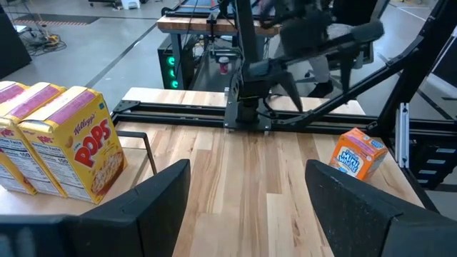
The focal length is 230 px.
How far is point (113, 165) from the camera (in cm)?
30.6
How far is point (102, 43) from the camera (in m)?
3.558
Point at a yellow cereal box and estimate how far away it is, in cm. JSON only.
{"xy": [68, 131], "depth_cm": 22.9}
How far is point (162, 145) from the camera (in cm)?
58.9
